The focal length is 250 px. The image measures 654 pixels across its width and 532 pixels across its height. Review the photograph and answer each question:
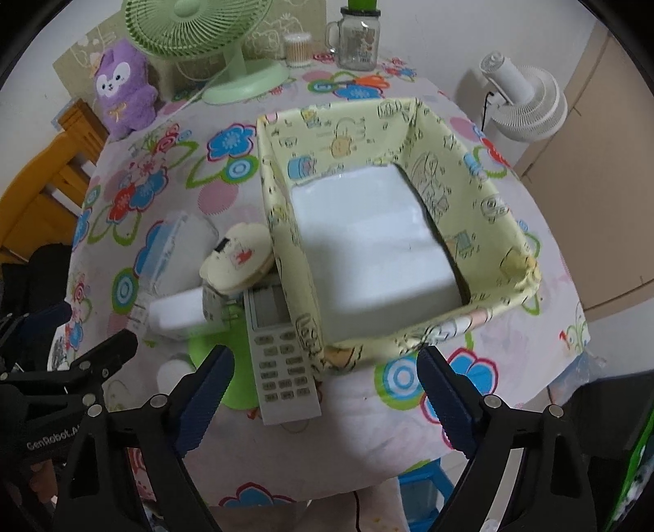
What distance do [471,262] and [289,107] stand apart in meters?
0.334

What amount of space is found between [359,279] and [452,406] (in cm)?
15.9

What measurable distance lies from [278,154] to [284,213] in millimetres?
93

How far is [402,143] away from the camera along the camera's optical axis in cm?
22.5

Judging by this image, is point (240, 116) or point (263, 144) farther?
point (240, 116)

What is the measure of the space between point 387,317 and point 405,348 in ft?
0.324

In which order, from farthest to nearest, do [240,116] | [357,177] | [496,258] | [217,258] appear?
1. [240,116]
2. [357,177]
3. [217,258]
4. [496,258]

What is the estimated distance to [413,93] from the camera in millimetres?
334

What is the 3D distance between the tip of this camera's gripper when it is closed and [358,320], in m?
0.089

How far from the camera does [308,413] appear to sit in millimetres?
166

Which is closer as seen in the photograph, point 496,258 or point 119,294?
point 496,258

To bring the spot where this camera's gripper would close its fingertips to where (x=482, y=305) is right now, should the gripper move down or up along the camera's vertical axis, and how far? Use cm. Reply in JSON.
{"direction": "up", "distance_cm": 2.2}

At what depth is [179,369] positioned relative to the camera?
0.619ft

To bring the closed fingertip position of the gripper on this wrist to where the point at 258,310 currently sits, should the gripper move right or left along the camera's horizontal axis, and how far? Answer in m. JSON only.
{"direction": "left", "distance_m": 0.054}

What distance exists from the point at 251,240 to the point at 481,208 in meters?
0.196

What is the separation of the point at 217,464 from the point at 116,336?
155 millimetres

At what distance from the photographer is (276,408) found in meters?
0.164

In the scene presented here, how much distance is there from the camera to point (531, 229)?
0.243m

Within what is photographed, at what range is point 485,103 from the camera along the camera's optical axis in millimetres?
460

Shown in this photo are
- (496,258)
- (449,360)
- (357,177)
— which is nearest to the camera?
(496,258)

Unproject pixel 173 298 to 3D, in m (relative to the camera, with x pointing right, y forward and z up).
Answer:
(-0.118, 0.171, -0.014)

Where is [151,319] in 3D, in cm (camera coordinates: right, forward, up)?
(-13.8, 16.5, -3.1)

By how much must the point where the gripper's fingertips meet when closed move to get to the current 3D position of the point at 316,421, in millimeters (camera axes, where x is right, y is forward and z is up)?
(-8, 59, -82)

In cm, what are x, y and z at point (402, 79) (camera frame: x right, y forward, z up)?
(15.0, 35.3, 38.5)

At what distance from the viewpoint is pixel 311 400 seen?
0.170 meters

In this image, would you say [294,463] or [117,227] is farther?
[117,227]

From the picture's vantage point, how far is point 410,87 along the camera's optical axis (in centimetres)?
34.2
